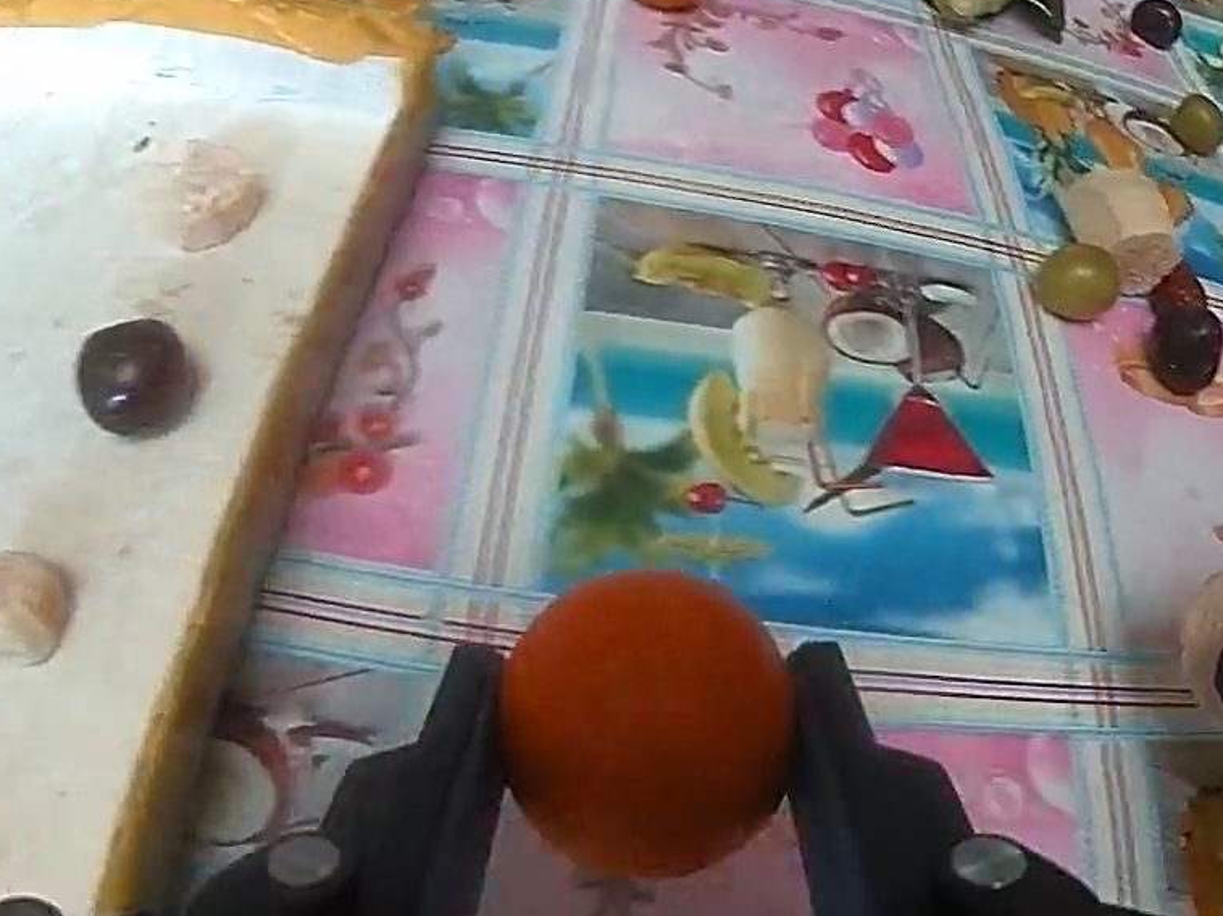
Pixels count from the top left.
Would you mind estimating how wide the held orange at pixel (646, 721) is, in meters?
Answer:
0.03 m
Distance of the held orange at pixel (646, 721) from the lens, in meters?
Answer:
0.10 m
